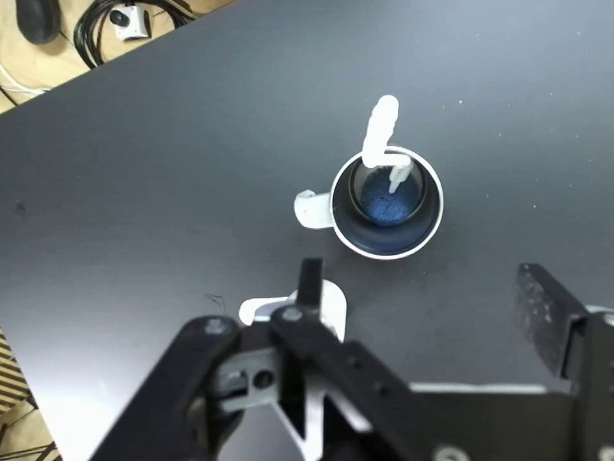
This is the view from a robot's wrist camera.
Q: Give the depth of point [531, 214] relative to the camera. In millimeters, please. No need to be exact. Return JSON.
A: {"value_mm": 546}
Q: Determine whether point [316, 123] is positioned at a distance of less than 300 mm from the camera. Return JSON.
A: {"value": false}
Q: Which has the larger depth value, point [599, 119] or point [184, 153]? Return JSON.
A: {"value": "point [184, 153]"}
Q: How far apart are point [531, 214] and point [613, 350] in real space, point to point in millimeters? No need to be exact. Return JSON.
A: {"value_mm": 492}
